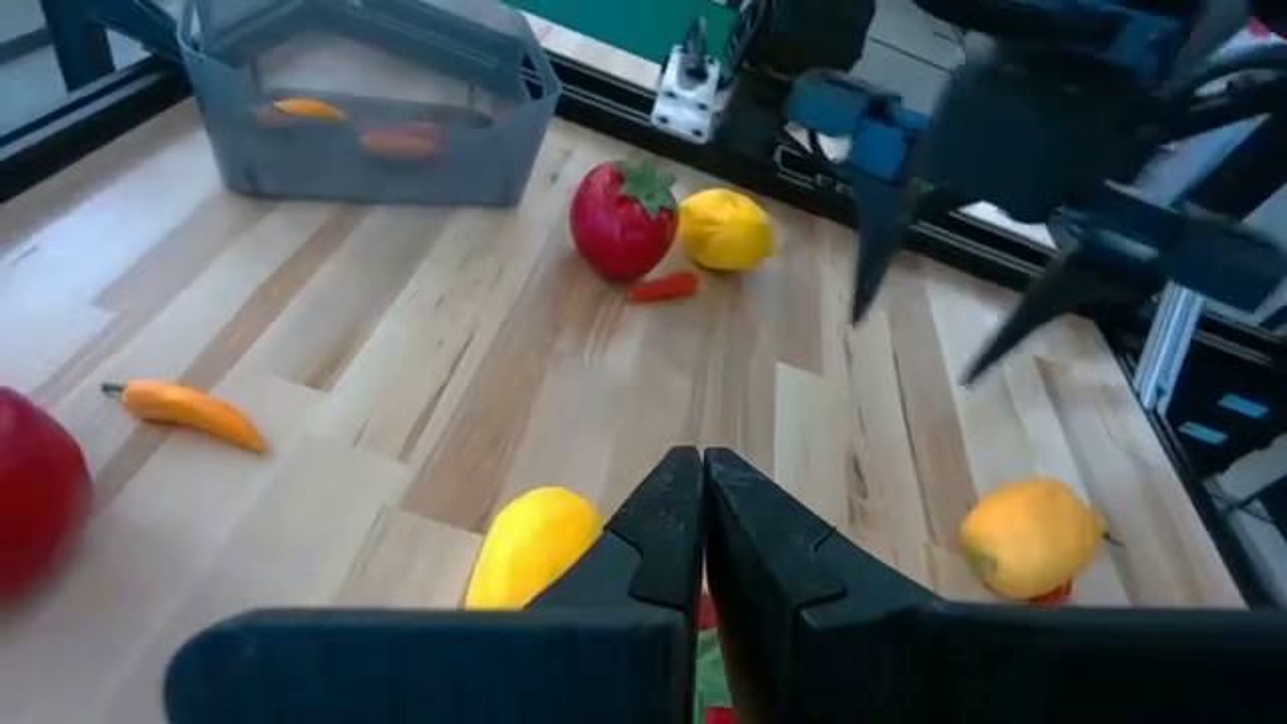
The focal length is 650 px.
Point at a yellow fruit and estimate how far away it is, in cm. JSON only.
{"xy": [1030, 529], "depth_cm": 31.6}
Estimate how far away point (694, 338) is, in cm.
40.4
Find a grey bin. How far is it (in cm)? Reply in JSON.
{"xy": [423, 63], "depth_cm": 51.1}
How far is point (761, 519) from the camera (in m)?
0.08
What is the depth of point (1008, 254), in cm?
58.2
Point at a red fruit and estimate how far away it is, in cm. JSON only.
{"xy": [624, 202], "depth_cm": 38.0}
